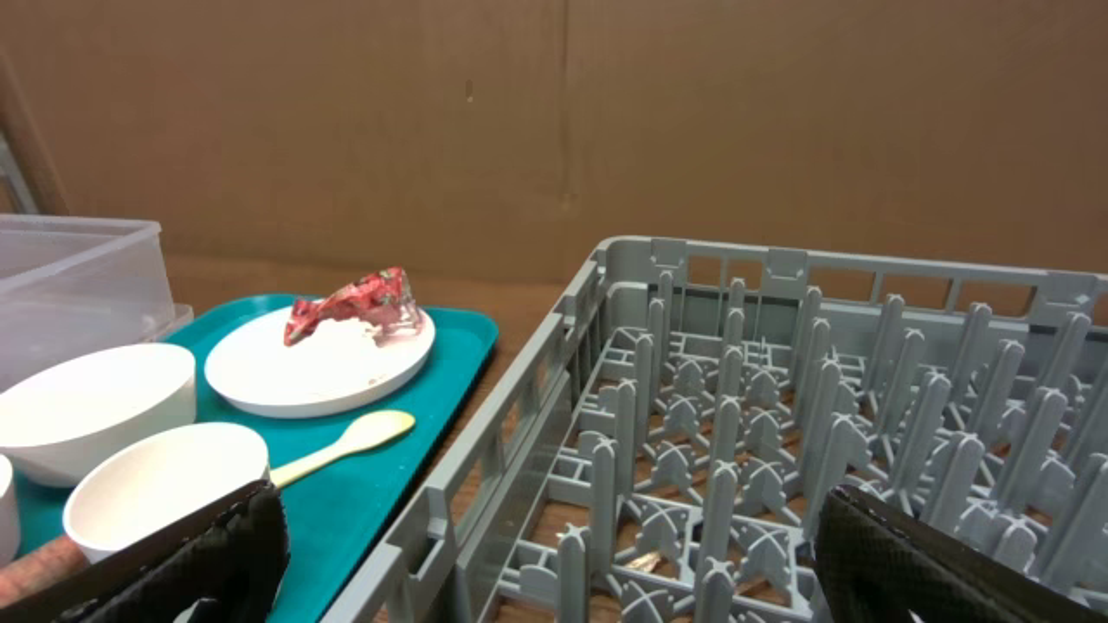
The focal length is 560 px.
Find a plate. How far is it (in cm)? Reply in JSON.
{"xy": [321, 378], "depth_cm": 46.0}
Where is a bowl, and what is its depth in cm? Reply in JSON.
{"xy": [186, 466], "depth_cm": 26.2}
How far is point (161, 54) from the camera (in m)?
0.68
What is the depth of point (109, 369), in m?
0.41
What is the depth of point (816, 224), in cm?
54.9
